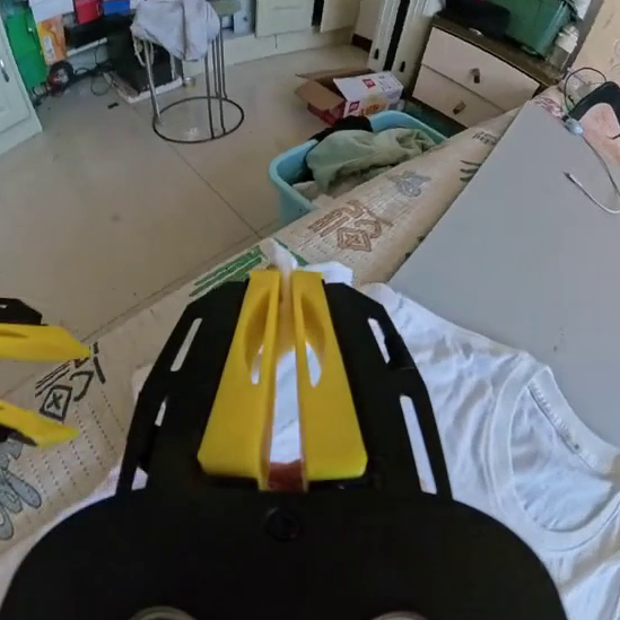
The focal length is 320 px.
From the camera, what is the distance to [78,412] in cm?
20.1

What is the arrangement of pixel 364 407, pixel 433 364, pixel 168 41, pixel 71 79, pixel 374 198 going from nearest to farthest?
pixel 364 407 → pixel 433 364 → pixel 374 198 → pixel 168 41 → pixel 71 79

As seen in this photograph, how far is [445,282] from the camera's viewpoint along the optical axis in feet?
0.941

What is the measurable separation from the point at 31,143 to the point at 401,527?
6.036 feet

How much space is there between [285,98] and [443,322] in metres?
1.500

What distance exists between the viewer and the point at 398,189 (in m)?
0.380

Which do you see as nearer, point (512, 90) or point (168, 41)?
point (168, 41)

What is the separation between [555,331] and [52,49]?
2.084m

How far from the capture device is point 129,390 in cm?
21.5

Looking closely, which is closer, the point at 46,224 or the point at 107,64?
the point at 46,224

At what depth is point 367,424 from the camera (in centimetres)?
7.0

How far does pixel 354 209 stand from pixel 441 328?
171 millimetres

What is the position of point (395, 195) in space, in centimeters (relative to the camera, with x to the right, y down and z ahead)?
(10.8, -13.9, 37.1)

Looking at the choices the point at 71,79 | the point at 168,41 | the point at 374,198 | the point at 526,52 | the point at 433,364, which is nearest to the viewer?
the point at 433,364

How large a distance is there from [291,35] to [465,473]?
225.1cm

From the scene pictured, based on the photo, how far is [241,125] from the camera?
1.187 meters

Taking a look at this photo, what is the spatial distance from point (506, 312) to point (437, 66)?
137.6cm

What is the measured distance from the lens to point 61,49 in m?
0.937

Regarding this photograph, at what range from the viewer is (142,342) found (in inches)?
9.57

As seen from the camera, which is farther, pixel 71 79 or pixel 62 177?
pixel 71 79

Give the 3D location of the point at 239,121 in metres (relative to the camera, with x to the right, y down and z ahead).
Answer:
(-0.297, -0.813, 1.201)

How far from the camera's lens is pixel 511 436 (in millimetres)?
220

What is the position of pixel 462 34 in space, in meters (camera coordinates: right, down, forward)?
(0.658, -1.102, 0.913)
